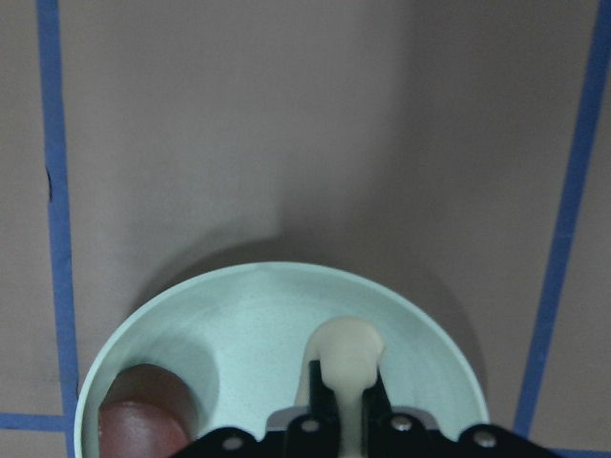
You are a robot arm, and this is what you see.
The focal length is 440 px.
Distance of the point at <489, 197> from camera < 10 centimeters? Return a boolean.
False
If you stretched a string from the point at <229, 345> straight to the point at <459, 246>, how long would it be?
12.4 centimeters.
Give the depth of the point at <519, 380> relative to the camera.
22.9 centimeters.
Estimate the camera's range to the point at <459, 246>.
21.4 centimeters.
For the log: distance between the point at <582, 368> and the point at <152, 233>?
22.9 centimeters.
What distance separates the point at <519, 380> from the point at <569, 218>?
8.7 centimeters.
